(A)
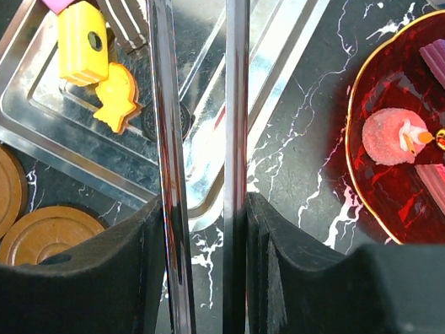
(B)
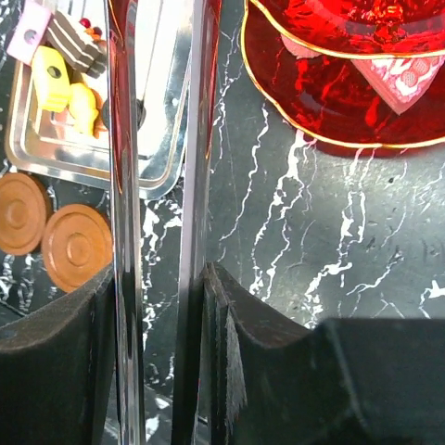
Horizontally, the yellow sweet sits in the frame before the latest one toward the left.
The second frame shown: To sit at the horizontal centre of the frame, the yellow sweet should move right.
